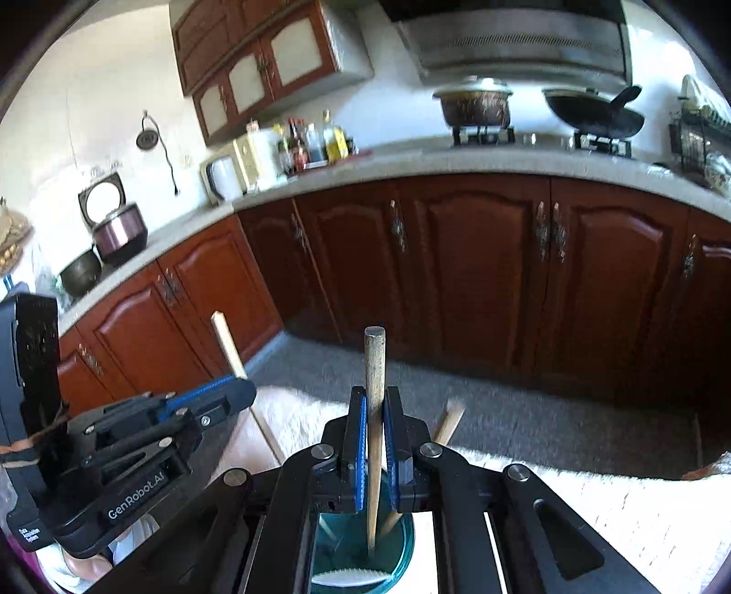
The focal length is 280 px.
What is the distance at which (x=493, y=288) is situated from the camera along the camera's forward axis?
0.740 m

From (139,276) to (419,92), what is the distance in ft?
4.447

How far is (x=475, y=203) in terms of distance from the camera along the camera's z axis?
2.023ft

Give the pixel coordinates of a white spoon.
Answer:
(346, 578)

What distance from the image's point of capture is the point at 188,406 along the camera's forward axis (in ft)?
0.419

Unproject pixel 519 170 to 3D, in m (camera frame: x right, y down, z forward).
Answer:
(0.336, -0.344, 0.490)

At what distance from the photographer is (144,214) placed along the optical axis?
109.9 centimetres

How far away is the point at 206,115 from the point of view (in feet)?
3.721

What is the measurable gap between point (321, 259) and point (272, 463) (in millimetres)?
822

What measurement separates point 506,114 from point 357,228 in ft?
1.987

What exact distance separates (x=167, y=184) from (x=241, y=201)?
2.284 ft

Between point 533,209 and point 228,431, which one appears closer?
point 533,209

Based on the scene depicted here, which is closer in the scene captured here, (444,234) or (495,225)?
(495,225)

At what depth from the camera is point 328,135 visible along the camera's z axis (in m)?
1.010

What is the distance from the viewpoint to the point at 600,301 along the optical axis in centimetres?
56.3

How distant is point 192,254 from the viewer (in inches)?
38.05

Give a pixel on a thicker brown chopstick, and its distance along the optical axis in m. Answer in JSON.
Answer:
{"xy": [375, 365], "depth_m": 0.109}

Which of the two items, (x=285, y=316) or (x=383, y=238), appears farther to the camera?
(x=285, y=316)

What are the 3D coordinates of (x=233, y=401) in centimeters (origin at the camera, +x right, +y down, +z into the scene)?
(-7.6, 4.3, 14.2)
